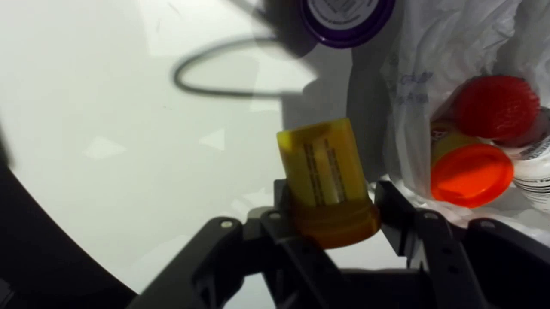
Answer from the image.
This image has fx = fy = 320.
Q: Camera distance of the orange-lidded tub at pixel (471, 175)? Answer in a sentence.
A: The distance from the camera to the orange-lidded tub at pixel (471, 175) comes out to 21.0 cm.
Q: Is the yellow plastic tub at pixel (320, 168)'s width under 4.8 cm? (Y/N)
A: Y
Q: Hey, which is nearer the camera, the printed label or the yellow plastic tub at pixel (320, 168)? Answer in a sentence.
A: Comparing the printed label and the yellow plastic tub at pixel (320, 168), the smaller distance from the camera belongs to the yellow plastic tub.
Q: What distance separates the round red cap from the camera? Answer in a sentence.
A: The depth of the round red cap is 20.7 cm.
